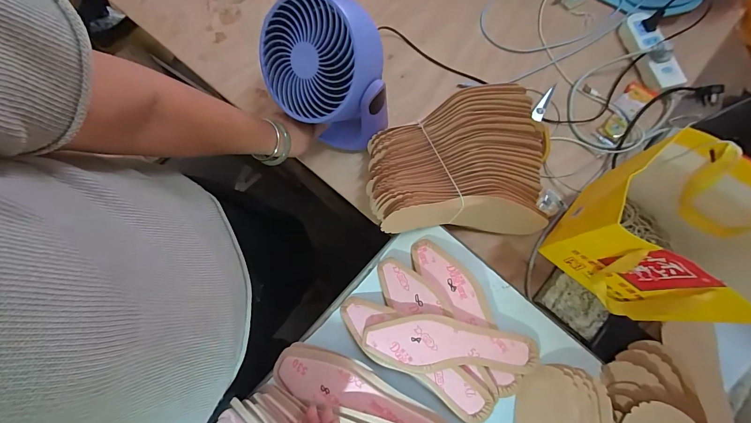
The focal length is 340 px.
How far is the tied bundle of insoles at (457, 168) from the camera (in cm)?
54.5
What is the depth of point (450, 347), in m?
0.468
